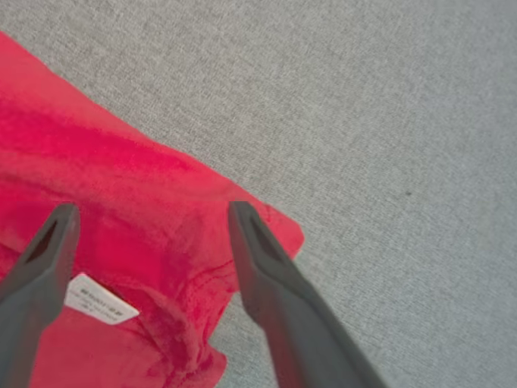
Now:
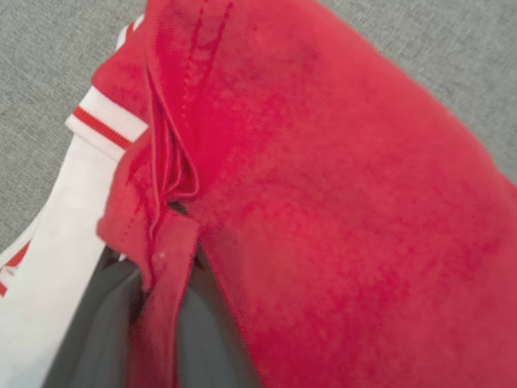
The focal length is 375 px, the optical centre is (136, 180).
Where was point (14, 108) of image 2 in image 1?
out of view
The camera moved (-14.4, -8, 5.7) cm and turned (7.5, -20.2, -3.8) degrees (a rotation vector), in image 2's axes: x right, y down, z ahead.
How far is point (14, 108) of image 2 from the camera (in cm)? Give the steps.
In image 1: out of view, so can't triangulate
Estimated depth ~ 15.3 cm
